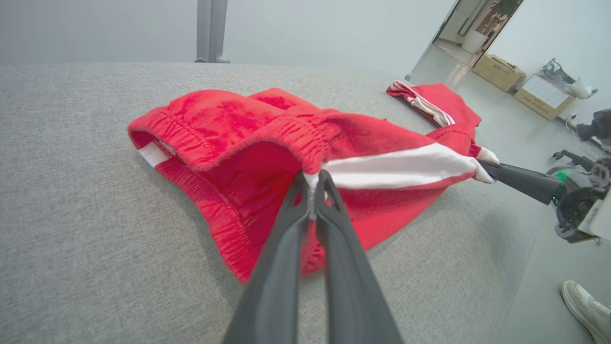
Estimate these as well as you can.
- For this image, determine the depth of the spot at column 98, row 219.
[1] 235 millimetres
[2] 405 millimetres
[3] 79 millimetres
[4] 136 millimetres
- 4
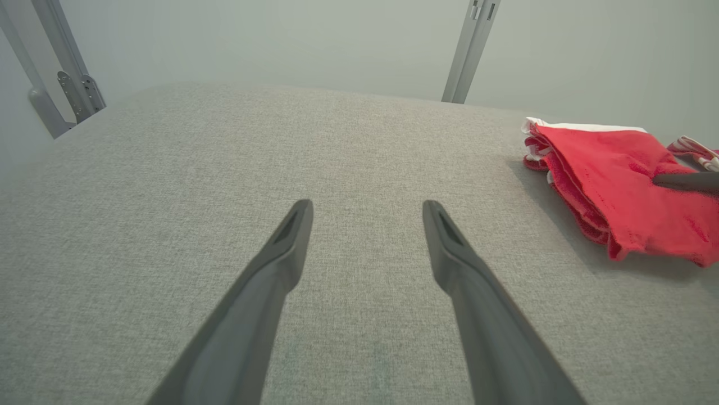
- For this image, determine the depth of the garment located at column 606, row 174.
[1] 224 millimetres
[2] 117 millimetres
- 1
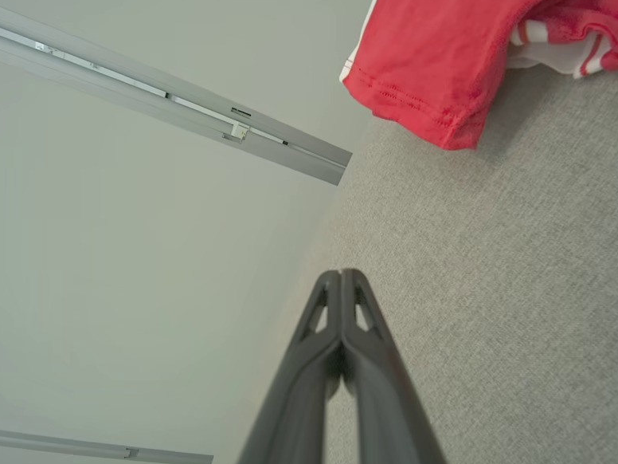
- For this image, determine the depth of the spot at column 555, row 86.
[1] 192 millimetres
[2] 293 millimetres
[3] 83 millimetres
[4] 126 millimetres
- 1
